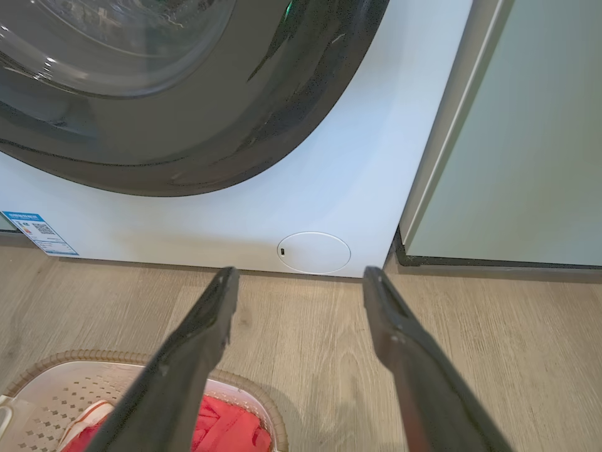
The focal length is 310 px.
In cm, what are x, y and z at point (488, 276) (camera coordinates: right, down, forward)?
(33.6, 9.1, 55.8)

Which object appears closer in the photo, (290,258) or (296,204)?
(296,204)

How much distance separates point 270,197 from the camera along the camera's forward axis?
376 mm

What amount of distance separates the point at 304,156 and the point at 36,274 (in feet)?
1.882

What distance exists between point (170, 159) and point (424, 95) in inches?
9.65

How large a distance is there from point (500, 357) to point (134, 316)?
58.1 cm

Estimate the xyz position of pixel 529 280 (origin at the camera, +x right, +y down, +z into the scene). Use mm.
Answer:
(410, 99, 553)

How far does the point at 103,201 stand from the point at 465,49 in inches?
17.70

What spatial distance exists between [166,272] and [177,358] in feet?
1.742

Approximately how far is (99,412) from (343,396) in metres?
0.317

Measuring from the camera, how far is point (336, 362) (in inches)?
18.15

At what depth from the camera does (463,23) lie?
0.749ft

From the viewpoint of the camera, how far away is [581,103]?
0.930 feet

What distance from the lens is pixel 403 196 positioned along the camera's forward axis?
1.209 ft

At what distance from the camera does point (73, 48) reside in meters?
0.272

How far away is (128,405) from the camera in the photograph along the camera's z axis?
6.0 centimetres

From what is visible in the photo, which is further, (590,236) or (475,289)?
(475,289)

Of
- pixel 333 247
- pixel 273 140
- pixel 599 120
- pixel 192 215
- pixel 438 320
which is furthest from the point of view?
pixel 438 320

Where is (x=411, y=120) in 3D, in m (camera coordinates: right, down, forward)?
(0.103, -0.099, 0.290)

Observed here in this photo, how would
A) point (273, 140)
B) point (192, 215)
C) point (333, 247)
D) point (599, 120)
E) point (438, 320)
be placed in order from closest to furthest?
point (273, 140), point (599, 120), point (192, 215), point (333, 247), point (438, 320)

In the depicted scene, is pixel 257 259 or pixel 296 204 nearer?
pixel 296 204

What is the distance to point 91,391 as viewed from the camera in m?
0.353

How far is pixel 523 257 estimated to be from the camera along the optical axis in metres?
0.471
